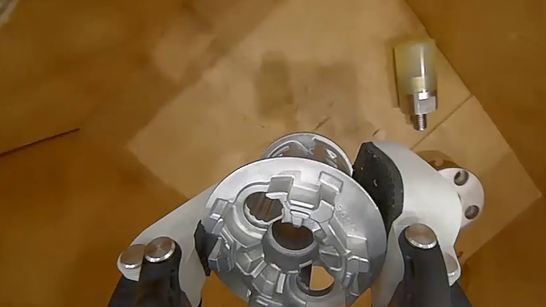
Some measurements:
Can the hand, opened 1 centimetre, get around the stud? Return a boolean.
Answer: False
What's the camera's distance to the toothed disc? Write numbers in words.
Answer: Ten centimetres.
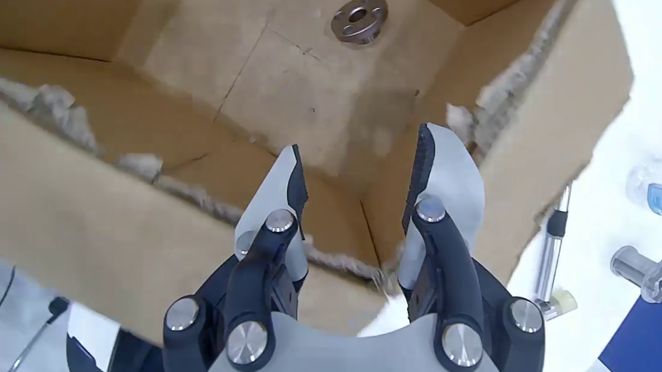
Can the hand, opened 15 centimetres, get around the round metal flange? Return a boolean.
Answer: True
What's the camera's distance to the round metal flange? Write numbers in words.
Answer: Twenty-eight centimetres.
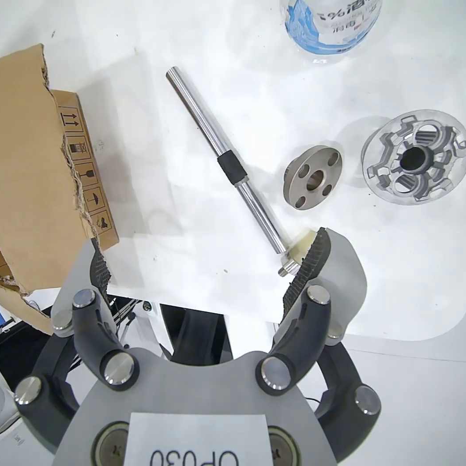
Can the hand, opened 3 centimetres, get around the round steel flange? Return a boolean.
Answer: False
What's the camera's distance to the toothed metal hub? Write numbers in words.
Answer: Eleven centimetres.
